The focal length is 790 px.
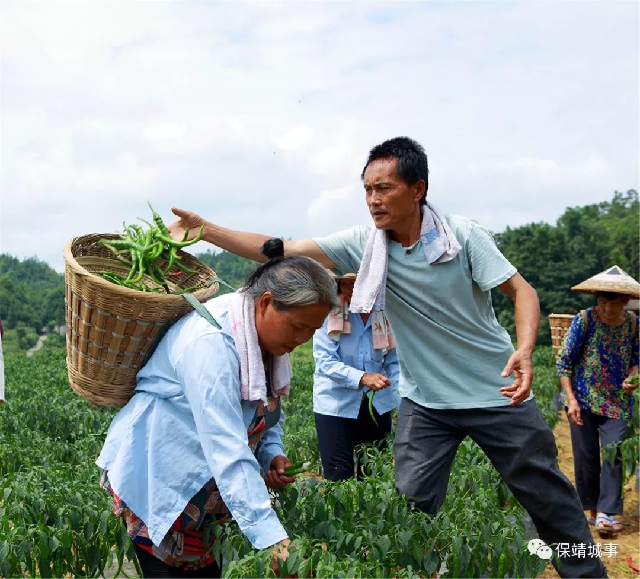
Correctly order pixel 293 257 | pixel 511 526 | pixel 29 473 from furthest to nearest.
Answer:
pixel 29 473
pixel 511 526
pixel 293 257

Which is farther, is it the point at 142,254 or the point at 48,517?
the point at 48,517

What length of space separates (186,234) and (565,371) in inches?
133

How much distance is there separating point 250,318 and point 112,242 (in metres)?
0.74

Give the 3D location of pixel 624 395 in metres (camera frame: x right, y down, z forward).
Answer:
(2.04, 0.71, 5.27)

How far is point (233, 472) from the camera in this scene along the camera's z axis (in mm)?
2150

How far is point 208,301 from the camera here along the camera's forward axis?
249 centimetres

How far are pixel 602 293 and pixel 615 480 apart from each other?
125 centimetres

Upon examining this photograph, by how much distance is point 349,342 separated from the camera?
459cm

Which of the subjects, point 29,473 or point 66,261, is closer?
point 66,261

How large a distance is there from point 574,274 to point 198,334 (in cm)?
3503

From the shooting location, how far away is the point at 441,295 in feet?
10.6

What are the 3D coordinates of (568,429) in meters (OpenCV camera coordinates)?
(3.37, 1.89, 10.70)

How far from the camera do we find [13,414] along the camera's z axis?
7.00 metres

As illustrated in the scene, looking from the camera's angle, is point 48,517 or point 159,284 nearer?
point 159,284

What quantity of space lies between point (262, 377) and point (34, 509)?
154 centimetres

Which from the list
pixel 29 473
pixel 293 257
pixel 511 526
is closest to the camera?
pixel 293 257

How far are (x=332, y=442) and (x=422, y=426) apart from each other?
113cm

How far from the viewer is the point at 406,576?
7.82 feet

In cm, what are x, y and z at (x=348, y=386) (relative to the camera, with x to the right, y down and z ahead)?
(16, 53, 432)

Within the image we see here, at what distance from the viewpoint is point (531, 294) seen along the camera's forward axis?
3.22 meters

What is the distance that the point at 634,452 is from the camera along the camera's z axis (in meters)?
5.09

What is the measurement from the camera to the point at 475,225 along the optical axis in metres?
3.33
